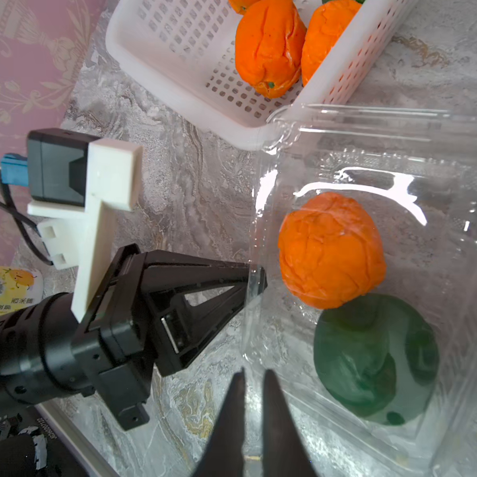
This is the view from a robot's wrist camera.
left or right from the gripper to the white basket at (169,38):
left
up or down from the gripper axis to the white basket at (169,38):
up
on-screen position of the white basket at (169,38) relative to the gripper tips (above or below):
above
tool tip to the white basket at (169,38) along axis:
0.31 m
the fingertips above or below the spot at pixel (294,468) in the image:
above
